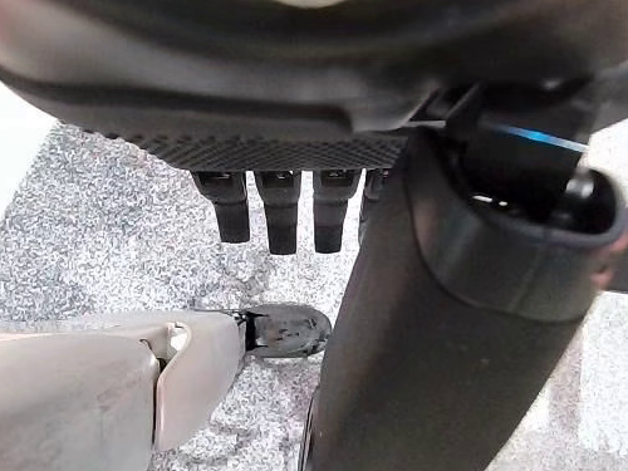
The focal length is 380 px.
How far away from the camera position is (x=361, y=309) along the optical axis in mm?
65

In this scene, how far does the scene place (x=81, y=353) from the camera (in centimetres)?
11.8

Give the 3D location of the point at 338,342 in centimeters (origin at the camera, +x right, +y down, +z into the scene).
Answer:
(0.5, 2.1, 7.4)

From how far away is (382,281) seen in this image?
0.197 feet

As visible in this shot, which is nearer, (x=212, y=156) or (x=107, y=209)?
(x=212, y=156)

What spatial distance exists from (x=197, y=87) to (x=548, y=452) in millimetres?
640

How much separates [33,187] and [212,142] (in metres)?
0.554

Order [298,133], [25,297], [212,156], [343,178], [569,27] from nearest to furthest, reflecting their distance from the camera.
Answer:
[569,27] → [298,133] → [212,156] → [343,178] → [25,297]

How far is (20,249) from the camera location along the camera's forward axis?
1.592 ft

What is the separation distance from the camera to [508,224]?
4.8cm

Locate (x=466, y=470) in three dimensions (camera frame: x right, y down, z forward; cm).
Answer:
(2.8, 4.4, 6.8)

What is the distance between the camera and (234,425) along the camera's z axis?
0.467m

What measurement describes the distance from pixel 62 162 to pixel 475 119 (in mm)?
597

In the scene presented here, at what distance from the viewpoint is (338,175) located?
13.0 cm

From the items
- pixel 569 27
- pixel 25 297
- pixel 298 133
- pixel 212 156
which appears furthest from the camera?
pixel 25 297

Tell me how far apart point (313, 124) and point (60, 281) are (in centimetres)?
53.4

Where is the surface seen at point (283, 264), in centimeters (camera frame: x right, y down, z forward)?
(-4.3, 4.1, 52.4)

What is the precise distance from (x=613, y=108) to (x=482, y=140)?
1.8 centimetres

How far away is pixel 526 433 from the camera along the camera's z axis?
502 mm

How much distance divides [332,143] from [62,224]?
53.0 cm

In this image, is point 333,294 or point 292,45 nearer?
point 292,45

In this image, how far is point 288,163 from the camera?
0.101 m
